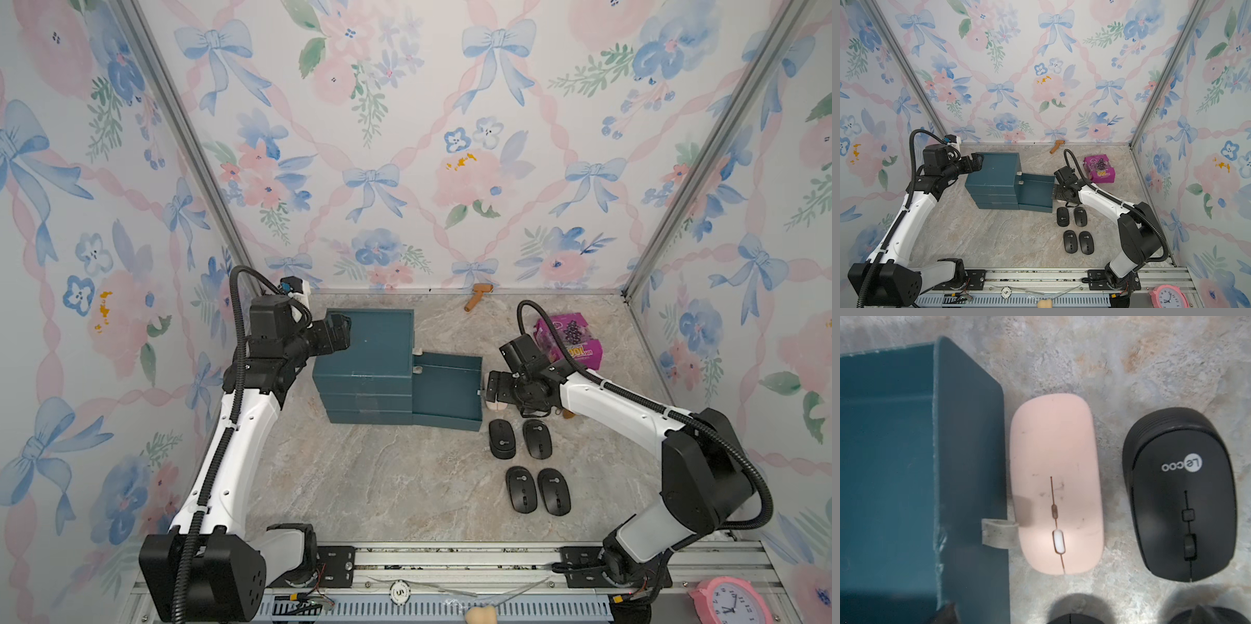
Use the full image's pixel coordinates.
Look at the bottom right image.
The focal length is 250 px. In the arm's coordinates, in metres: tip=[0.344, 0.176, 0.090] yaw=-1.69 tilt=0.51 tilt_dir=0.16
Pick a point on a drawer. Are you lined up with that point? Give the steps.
Drawer: pixel (852, 488)
Where the gripper would land: (1096, 566)
Error right in the picture ~ -0.195 m
Error up in the picture ~ 0.044 m
Picture right, in the arm's axes = (cos(yaw), sin(yaw)) = (cos(-1.69), sin(-1.69)) = (-0.119, -0.993)
Picture up, in the arm's axes = (-sin(yaw), cos(yaw)) = (0.993, -0.119)
Move = error right * picture right + error up * picture up = -0.195 * (-0.119, -0.993) + 0.044 * (0.993, -0.119) = (0.067, 0.188) m
Target = tip + move = (0.344, 0.176) + (0.067, 0.188) = (0.411, 0.364) m
Distance to move = sqrt(0.067**2 + 0.188**2) = 0.200 m
Lined up (within 0.02 m)? 0.200 >= 0.02, so no
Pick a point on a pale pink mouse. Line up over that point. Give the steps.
Pale pink mouse: pixel (1056, 488)
Where the gripper would land: (1096, 566)
Error right in the picture ~ -0.024 m
Error up in the picture ~ 0.047 m
Picture right, in the arm's axes = (cos(yaw), sin(yaw)) = (cos(-1.69), sin(-1.69)) = (-0.119, -0.993)
Picture up, in the arm's axes = (-sin(yaw), cos(yaw)) = (0.993, -0.119)
Move = error right * picture right + error up * picture up = -0.024 * (-0.119, -0.993) + 0.047 * (0.993, -0.119) = (0.050, 0.018) m
Target = tip + move = (0.344, 0.176) + (0.050, 0.018) = (0.394, 0.194) m
Distance to move = sqrt(0.050**2 + 0.018**2) = 0.053 m
Already lined up (within 0.02 m)? 0.053 >= 0.02, so no
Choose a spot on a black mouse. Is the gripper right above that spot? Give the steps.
Black mouse: pixel (1181, 495)
Where the gripper would land: (1096, 566)
Error right in the picture ~ 0.048 m
Error up in the picture ~ 0.043 m
Picture right, in the arm's axes = (cos(yaw), sin(yaw)) = (cos(-1.69), sin(-1.69)) = (-0.119, -0.993)
Picture up, in the arm's axes = (-sin(yaw), cos(yaw)) = (0.993, -0.119)
Move = error right * picture right + error up * picture up = 0.048 * (-0.119, -0.993) + 0.043 * (0.993, -0.119) = (0.037, -0.053) m
Target = tip + move = (0.344, 0.176) + (0.037, -0.053) = (0.381, 0.123) m
Distance to move = sqrt(0.037**2 + (-0.053)**2) = 0.065 m
Lined up (within 0.02 m)? 0.065 >= 0.02, so no
